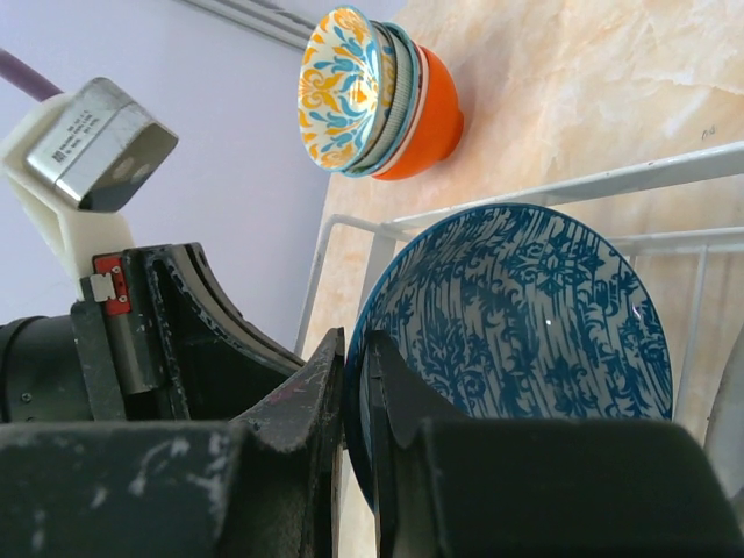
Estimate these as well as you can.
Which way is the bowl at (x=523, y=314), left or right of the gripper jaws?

right

